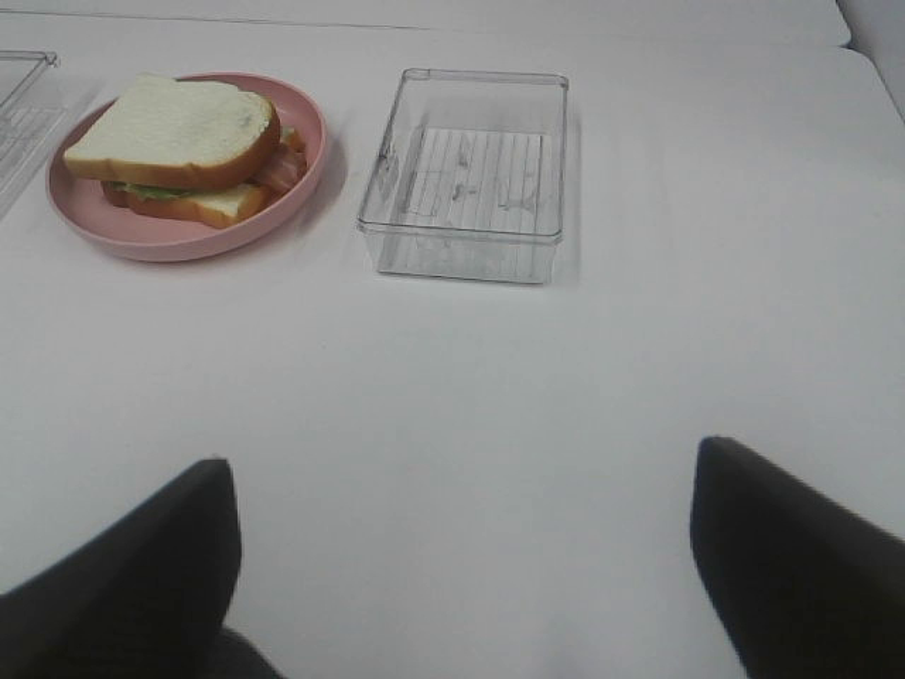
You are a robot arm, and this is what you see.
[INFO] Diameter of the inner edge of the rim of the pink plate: 19.6cm
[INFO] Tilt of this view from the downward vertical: 38°
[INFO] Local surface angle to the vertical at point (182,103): 89°
